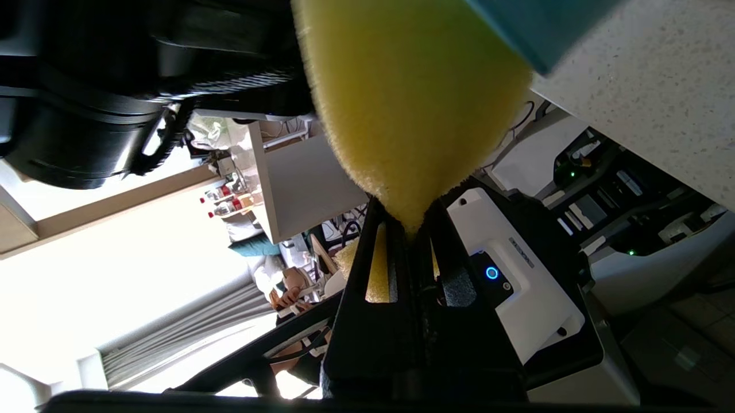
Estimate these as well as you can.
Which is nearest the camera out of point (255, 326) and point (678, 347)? Point (678, 347)
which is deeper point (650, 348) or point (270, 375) Point (650, 348)
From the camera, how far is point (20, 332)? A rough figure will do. 3036 millimeters
